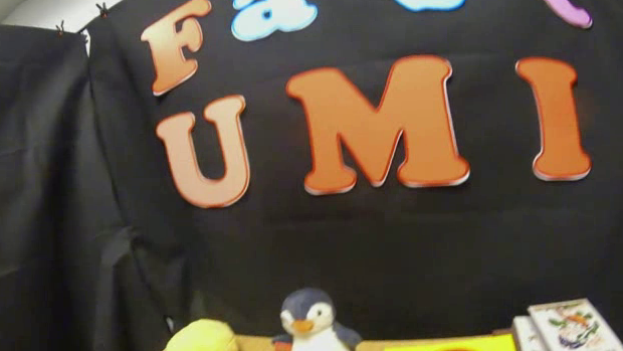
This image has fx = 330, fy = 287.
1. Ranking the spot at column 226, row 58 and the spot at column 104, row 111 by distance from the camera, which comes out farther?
The spot at column 104, row 111
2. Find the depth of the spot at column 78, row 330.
77.0 centimeters
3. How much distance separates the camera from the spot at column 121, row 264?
92.6 centimeters
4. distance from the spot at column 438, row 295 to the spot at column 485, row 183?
30.0 centimeters
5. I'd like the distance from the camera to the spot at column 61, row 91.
94.9 centimeters
